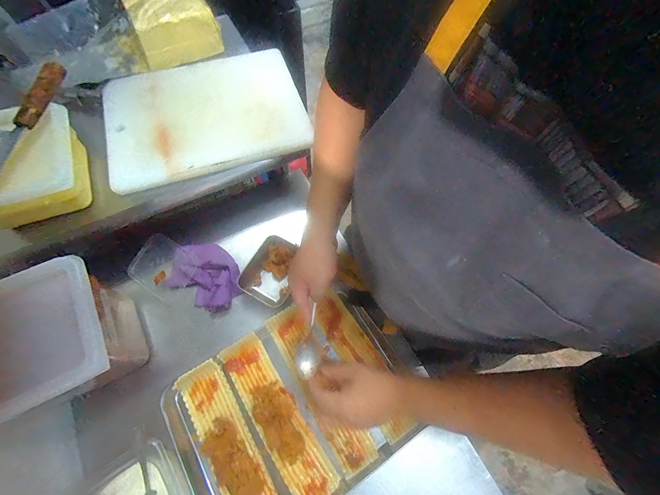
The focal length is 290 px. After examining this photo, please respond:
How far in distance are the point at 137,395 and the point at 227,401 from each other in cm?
16.5

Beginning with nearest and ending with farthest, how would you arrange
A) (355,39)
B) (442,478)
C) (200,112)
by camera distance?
(355,39) → (442,478) → (200,112)

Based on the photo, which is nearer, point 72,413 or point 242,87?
point 72,413

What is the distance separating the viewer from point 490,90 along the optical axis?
7.51 inches

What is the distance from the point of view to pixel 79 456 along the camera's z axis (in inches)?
17.67

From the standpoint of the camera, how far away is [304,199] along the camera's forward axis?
27.58 inches

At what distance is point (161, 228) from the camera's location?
59.8 cm

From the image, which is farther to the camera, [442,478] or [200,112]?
[200,112]

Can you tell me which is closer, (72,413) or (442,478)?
(72,413)

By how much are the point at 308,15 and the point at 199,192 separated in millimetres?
497

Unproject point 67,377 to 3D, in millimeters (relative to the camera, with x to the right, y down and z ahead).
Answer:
(-336, 167, 365)

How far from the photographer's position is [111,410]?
0.494 meters

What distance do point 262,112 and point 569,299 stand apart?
2.014ft

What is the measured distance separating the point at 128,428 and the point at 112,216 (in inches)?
14.66

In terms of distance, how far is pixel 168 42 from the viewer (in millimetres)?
618

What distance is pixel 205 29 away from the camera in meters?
0.636

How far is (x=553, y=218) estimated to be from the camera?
0.568 feet

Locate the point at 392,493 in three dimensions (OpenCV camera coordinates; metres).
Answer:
(0.114, 0.445, 0.518)

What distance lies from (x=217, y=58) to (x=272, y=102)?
0.630 feet

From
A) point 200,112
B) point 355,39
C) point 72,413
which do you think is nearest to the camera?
point 355,39

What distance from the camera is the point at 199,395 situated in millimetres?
524

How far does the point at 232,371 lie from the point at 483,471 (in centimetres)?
48.9

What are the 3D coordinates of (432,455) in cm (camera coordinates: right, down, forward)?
(19.2, 38.8, 53.2)
